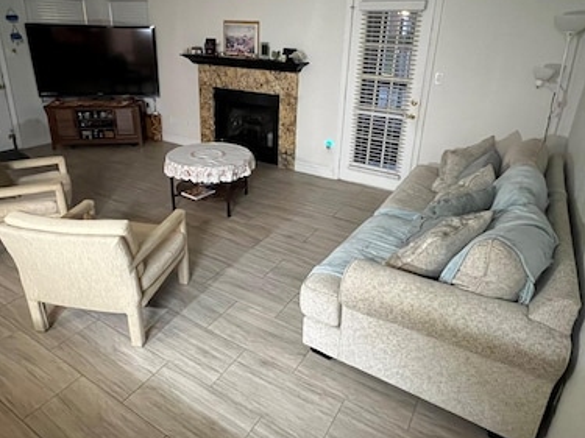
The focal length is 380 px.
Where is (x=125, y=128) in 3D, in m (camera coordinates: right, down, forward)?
(-2.37, -1.32, 5.23)

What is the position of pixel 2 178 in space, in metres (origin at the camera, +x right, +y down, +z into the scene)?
(-2.27, -0.34, 2.90)

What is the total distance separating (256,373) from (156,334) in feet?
2.09

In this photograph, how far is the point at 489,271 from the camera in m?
1.52

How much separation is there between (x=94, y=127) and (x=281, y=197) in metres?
3.09

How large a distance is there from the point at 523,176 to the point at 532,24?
1.88m

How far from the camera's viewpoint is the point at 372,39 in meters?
3.72

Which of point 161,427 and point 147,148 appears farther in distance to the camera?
point 147,148

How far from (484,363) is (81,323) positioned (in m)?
2.13

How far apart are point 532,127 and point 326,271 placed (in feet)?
8.69

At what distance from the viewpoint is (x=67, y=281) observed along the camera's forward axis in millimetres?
1938

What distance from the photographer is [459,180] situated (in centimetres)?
267

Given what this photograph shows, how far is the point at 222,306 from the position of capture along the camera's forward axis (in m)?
2.47

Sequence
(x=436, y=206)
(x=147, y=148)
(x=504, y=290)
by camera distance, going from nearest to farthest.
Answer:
(x=504, y=290), (x=436, y=206), (x=147, y=148)

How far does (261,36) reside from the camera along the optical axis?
4315mm

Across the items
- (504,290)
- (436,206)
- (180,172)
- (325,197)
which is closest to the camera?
(504,290)

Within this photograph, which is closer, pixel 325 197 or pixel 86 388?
pixel 86 388

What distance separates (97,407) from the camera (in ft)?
6.04

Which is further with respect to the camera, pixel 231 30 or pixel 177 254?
pixel 231 30

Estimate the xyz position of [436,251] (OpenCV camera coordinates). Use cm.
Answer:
(63, 13, 169)

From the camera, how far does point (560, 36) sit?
2986mm

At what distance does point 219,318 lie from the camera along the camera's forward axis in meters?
2.37

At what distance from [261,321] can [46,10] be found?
5.28m
